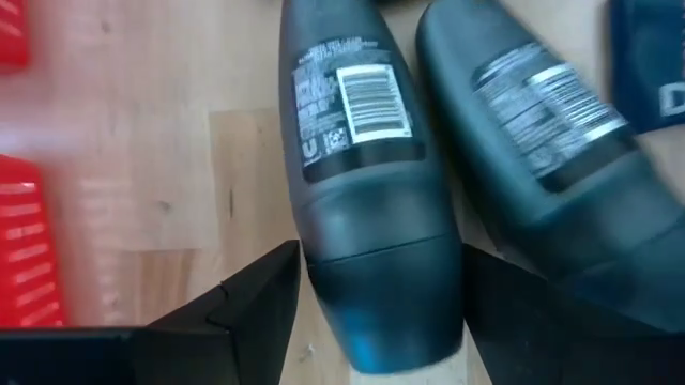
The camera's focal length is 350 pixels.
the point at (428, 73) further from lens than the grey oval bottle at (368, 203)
Yes
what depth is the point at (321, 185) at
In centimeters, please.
Approximately 8.6 cm
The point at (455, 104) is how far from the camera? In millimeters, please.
Approximately 97 mm
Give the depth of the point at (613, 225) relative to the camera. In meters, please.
Approximately 0.079 m
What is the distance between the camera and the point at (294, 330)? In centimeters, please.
Approximately 12.4 cm
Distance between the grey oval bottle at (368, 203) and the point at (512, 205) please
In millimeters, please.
Approximately 38 mm
